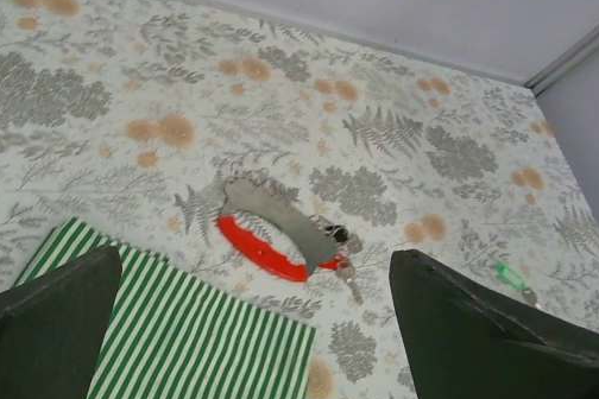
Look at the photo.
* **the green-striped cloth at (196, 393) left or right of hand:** left
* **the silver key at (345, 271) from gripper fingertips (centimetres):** 40.3
